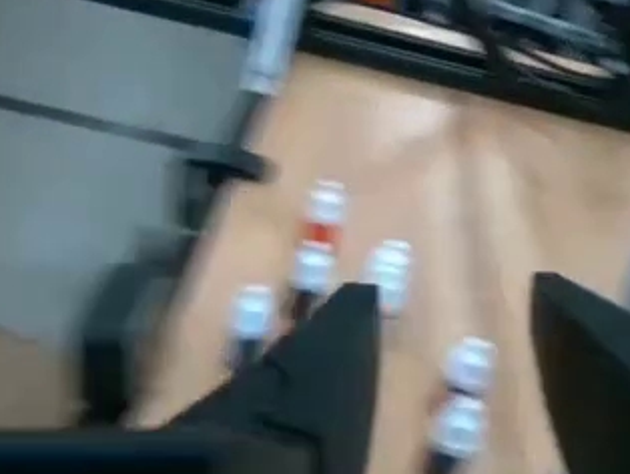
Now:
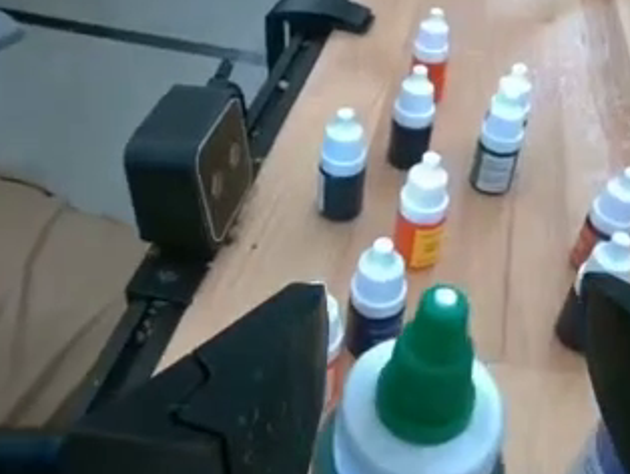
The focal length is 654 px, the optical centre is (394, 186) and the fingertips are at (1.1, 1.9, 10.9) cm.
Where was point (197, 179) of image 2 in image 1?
[126, 349]
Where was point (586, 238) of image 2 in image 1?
[446, 391]
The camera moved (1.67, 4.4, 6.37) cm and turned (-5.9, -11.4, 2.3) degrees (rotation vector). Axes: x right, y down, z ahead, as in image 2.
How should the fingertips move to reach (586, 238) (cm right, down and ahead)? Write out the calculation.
Match in image 1: (446, 391)
Lens distortion: small
Without the rotation = (446, 391) rotated by (5.9, 11.4, -2.3) degrees = (585, 320)
Parallax in y = 320 - 238 = 82 px
Pixels from centre = 320 - 186 = 134 px
Depth = (focal length * move down - pixels from centre * move ahead) / parallax = (654 * 4.4 - 134 * 6.37) / 82 = (2877.6 - 853.58) / 82 = 2024.02 / 82 = 24.7 cm
Right of the camera = (x - centre x) * depth / focal length = (586 - 394) * 24.7 / 654 = 7.3 cm
Down from the camera = (y - centre y) * depth / focal length = (238 - 186) * 24.7 / 654 = 2.0 cm
From the fingertips = (right, down, depth) - fingertips = (7.3, 2.0, 24.7) - (1.1, 1.9, 10.9) = (6.2, 0.1, 13.8) cm
Is that point where the fingertips would close? no
